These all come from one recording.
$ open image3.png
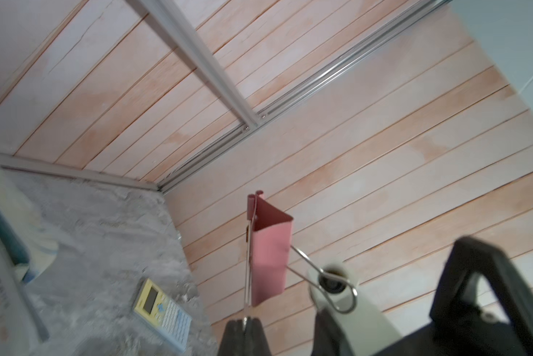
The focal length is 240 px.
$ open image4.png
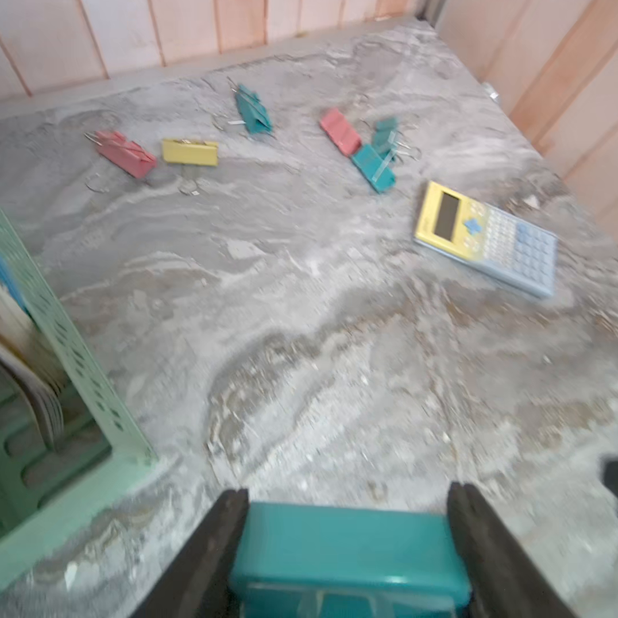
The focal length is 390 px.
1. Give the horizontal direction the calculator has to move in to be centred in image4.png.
Left.
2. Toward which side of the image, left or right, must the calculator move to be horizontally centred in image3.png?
Right.
